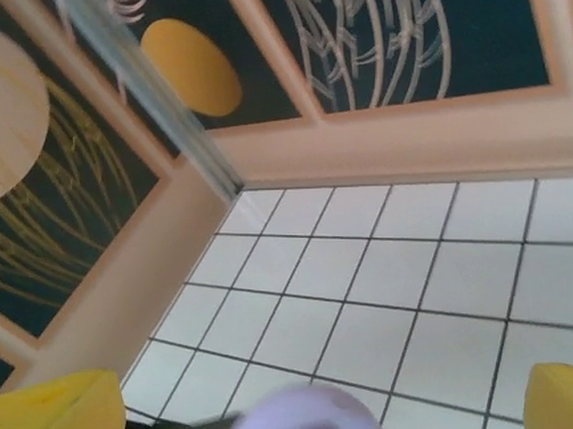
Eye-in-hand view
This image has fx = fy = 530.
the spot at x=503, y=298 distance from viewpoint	54.8 cm
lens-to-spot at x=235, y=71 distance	77.1 cm
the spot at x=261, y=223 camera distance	85.5 cm
